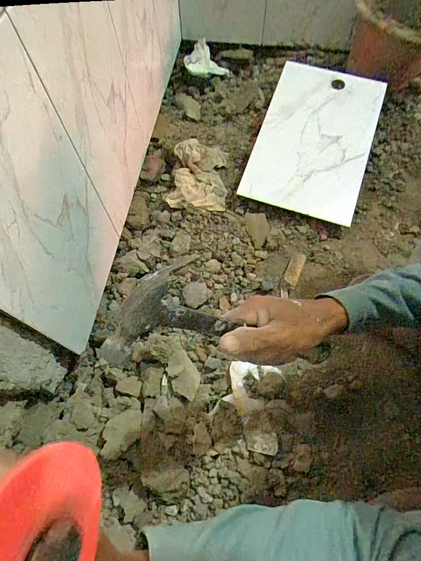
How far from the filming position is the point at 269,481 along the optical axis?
1.629ft

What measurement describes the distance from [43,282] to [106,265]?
0.19 meters

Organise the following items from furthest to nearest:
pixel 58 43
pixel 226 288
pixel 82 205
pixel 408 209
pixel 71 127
pixel 408 209 > pixel 226 288 > pixel 82 205 > pixel 71 127 > pixel 58 43

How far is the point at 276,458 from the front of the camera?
511 millimetres

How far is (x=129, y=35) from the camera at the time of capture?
59.8cm

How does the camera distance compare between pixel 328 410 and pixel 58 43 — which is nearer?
pixel 58 43

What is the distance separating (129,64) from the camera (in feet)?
2.01

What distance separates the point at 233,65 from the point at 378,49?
43.1 cm

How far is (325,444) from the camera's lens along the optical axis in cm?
51.8

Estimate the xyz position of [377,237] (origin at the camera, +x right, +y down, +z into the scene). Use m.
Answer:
(0.371, -0.095, 0.706)

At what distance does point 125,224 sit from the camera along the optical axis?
0.70 metres

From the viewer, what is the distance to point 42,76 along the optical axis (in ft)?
1.23

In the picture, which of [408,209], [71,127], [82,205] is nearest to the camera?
[71,127]

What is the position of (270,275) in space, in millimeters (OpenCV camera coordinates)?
(125, -11, 661)

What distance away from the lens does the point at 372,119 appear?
0.76 metres

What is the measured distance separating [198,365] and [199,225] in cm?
30.2

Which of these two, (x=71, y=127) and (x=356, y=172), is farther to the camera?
(x=356, y=172)

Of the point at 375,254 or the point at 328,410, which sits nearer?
the point at 328,410

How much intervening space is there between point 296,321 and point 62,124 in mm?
393

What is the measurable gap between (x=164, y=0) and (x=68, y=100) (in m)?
0.48

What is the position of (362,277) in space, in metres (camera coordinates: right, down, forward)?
(0.317, -0.006, 0.665)

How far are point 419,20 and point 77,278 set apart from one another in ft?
3.20

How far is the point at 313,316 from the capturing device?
330mm
